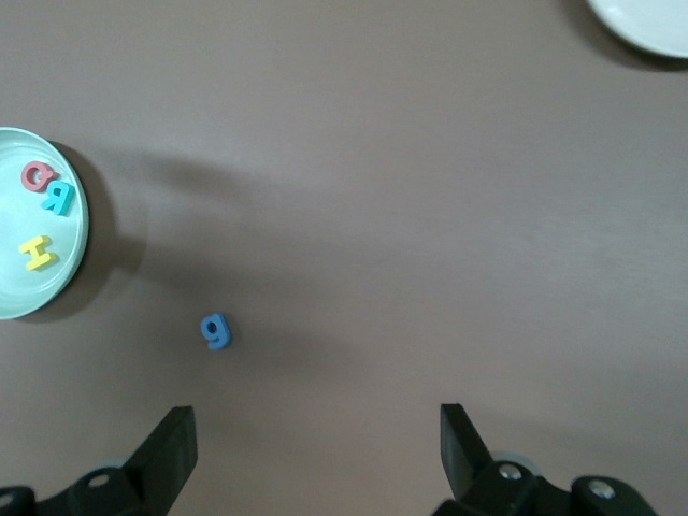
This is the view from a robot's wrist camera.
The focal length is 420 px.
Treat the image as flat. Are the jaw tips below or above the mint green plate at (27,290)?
The jaw tips appear below the mint green plate at (27,290) in the image.
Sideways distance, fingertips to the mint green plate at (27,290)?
About 0.322m to the left, I think.
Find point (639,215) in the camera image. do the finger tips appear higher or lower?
The finger tips are lower in the camera image.
